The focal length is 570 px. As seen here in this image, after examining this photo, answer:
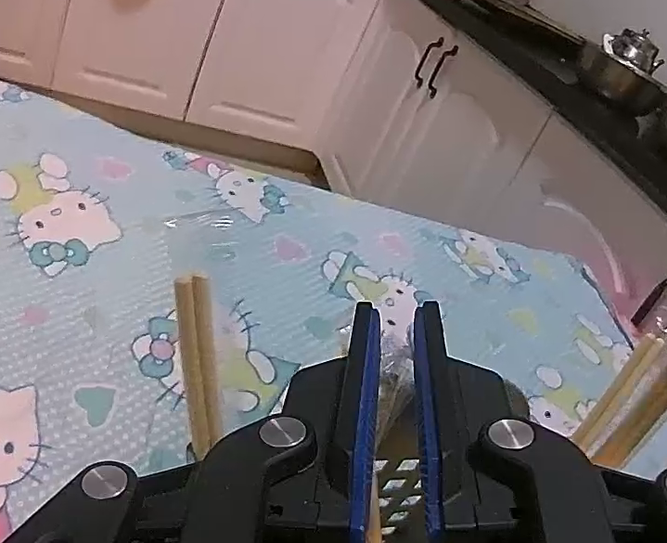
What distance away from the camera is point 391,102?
133.8cm

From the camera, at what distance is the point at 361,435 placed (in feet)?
0.279

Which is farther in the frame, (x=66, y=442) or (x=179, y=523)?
(x=66, y=442)

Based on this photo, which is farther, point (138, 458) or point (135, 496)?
point (138, 458)

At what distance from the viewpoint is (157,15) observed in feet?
4.404

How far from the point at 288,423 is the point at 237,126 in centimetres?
163.7

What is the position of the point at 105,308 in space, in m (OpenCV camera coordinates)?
(-0.151, 0.028, 0.358)

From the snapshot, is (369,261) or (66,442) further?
(369,261)

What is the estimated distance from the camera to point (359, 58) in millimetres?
1537

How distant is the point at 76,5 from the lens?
1266mm

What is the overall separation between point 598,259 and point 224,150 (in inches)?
47.72

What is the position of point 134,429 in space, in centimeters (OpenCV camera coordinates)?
(-11.2, 9.1, 30.1)

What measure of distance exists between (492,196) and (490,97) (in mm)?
191

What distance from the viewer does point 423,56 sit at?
117.6 centimetres

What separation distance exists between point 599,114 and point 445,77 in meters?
0.471

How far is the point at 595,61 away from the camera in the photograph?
796 millimetres

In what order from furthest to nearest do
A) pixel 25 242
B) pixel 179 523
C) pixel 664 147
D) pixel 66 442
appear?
pixel 664 147
pixel 25 242
pixel 66 442
pixel 179 523

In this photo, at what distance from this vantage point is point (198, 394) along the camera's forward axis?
166mm

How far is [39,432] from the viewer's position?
271mm

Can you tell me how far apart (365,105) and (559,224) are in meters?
0.798

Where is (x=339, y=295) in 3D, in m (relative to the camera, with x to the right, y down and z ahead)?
(0.005, 0.020, 0.469)

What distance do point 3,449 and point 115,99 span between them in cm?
142.9

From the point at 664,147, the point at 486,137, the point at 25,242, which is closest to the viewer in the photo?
the point at 25,242
